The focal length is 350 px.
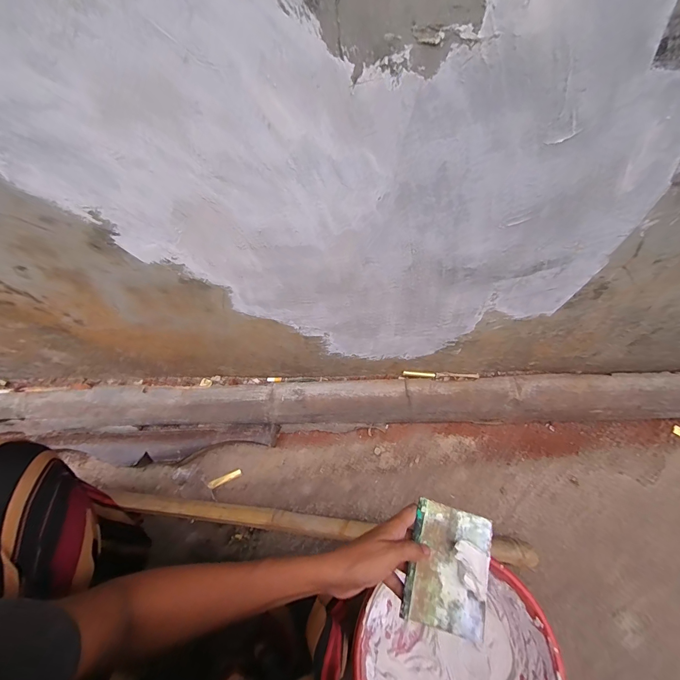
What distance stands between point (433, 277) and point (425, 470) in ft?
1.269

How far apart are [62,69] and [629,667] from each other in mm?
926

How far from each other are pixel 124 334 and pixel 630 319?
0.729 metres

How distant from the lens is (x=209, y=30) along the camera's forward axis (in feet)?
0.651

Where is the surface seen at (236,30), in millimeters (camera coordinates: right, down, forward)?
(-59, -176, 199)

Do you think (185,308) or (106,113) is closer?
(106,113)

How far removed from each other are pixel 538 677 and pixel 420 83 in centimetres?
69.3

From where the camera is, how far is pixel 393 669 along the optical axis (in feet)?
1.655

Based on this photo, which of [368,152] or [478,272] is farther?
[478,272]

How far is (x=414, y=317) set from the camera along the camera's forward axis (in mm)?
478

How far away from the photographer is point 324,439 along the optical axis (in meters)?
0.657

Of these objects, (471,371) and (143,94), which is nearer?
(143,94)

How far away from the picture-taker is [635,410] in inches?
24.42

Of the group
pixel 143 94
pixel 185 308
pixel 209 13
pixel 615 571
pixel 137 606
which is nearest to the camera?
pixel 209 13

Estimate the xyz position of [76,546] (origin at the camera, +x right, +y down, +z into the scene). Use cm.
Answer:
(-26.8, 21.0, 35.6)

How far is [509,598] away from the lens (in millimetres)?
504

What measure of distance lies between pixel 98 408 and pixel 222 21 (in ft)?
2.132

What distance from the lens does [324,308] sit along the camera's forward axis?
1.495 ft

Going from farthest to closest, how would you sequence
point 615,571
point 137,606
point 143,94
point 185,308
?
point 615,571 → point 185,308 → point 137,606 → point 143,94

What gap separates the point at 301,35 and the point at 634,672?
0.855 metres

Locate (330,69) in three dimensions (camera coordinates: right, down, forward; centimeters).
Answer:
(-0.6, -16.6, 21.5)

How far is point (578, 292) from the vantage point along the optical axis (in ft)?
1.398

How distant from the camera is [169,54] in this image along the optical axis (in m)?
0.207
